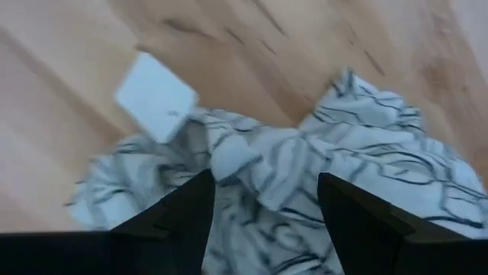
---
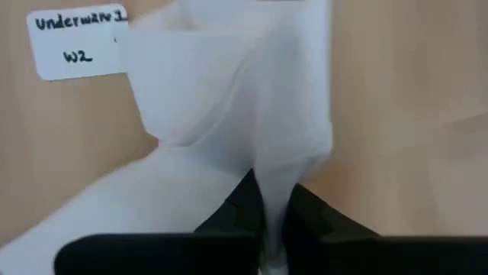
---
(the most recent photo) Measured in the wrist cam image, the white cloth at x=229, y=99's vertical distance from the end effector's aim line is 0.028 m up.
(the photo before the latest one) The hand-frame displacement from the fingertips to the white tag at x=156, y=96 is 0.059 m to the left, 0.030 m up and 0.040 m forward.
